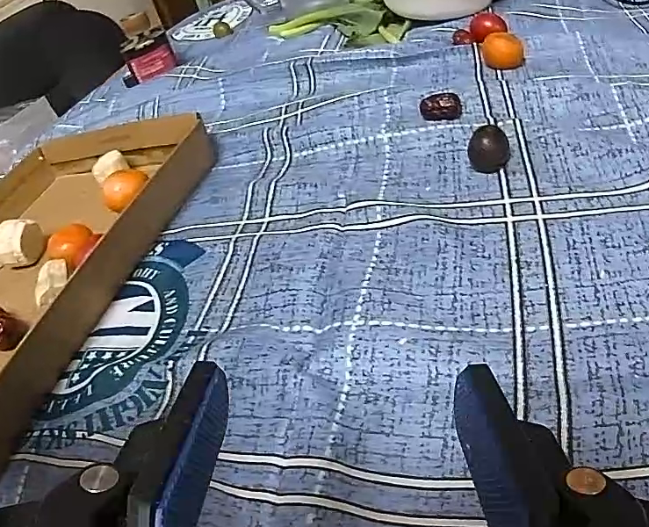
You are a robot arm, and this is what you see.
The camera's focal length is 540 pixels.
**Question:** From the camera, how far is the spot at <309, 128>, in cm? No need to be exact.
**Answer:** 38 centimetres

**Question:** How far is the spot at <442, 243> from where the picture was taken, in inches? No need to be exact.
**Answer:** 10 inches

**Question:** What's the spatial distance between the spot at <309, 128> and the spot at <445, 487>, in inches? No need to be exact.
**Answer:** 11 inches

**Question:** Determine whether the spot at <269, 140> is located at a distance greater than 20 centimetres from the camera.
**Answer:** Yes

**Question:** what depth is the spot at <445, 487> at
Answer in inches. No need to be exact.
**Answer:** 7 inches

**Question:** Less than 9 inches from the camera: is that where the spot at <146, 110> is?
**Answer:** No

